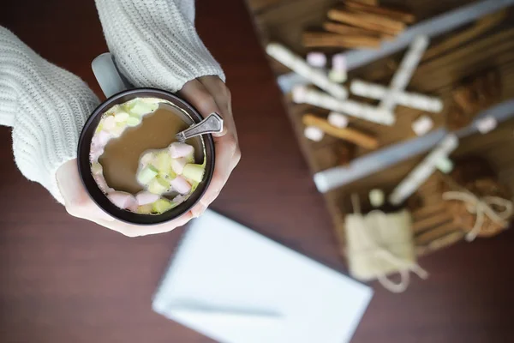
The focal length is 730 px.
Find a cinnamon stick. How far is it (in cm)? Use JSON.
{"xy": [367, 21], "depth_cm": 73.8}
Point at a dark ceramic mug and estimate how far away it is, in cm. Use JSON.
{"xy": [122, 96], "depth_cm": 49.3}
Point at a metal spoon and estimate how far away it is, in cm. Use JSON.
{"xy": [202, 128], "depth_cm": 49.5}
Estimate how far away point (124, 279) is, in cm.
75.7
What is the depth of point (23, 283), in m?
0.75
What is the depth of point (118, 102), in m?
0.49
